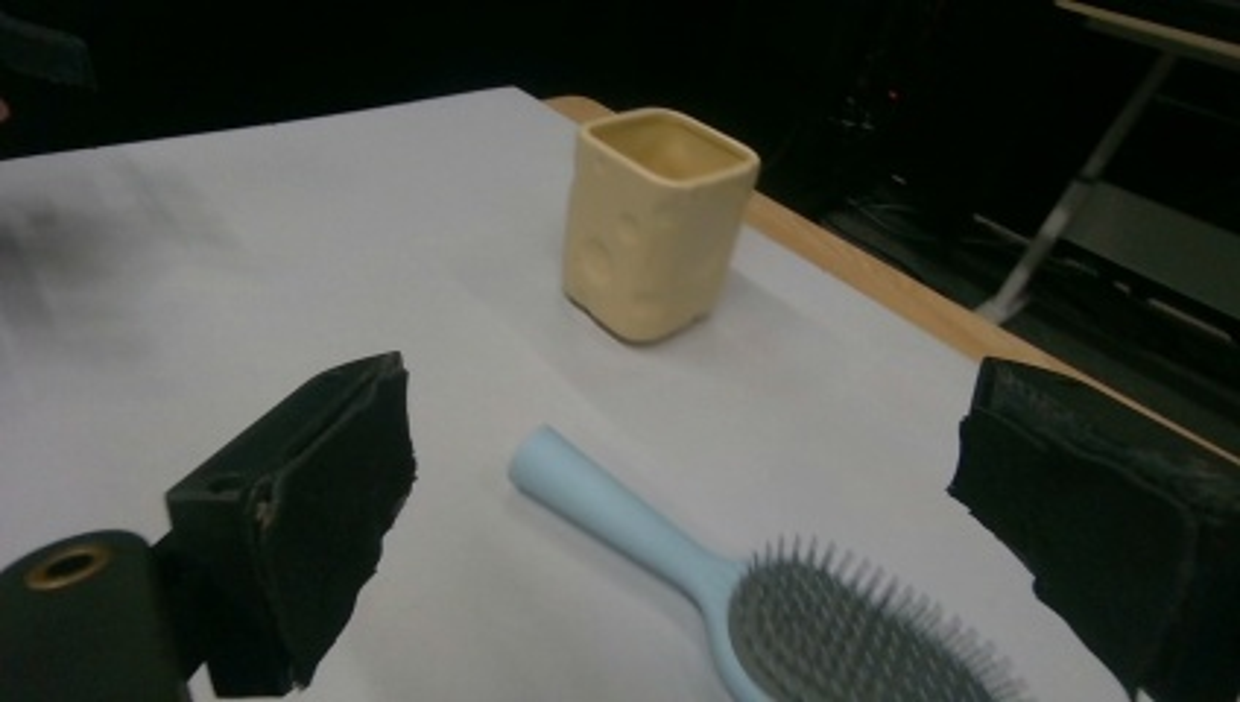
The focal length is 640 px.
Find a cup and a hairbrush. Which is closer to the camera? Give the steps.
Cup: at (659, 220), depth ≈ 32.8 cm
Hairbrush: at (732, 586), depth ≈ 25.7 cm
Comparison: 25.7 < 32.8
Closer to the camera: hairbrush
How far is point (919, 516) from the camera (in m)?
0.32
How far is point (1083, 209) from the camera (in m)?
1.57
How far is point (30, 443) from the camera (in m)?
0.28
